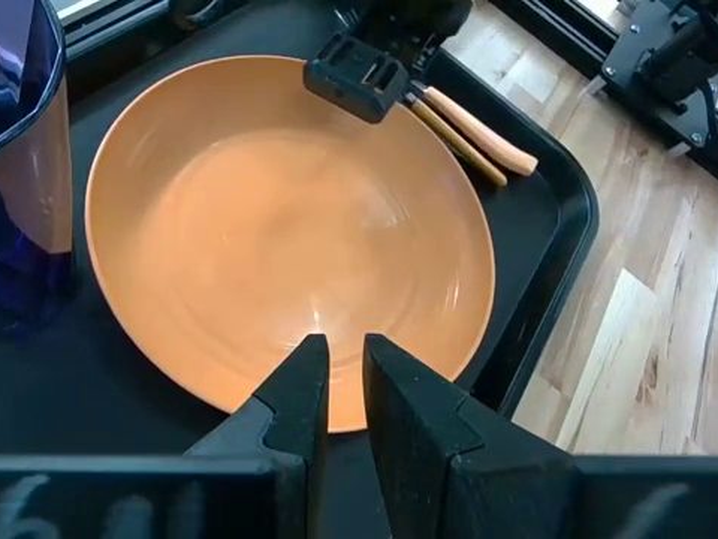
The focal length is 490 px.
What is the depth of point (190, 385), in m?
0.229
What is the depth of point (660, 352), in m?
0.376
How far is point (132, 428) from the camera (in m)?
0.245
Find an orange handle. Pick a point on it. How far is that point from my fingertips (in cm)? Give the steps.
Where the fingertips would meet: at (350, 358), depth: about 11.0 cm
Orange handle: at (503, 151), depth: about 39.3 cm
Ahead = object depth - fingertip depth = 39.3 - 11.0 = 28.3 cm
Right of the fingertips: about 15.1 cm
Down from the fingertips: about -11.8 cm
Distance = sqrt(ahead^2 + right^2 + down^2) = sqrt(28.3^2 + 15.1^2 + (-11.8)^2) = 34.2 cm
